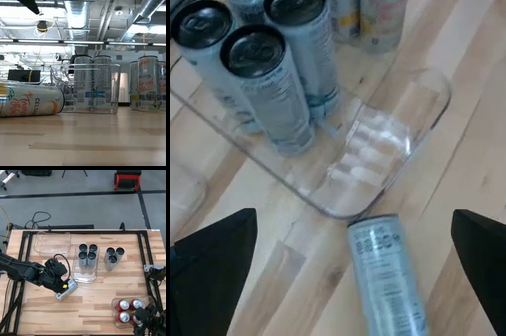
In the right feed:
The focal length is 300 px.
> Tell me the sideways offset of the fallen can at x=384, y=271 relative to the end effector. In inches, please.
1.7 right
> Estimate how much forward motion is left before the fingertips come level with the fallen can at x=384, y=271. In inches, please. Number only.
5.4
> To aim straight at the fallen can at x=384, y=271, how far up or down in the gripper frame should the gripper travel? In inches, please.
5.1 down
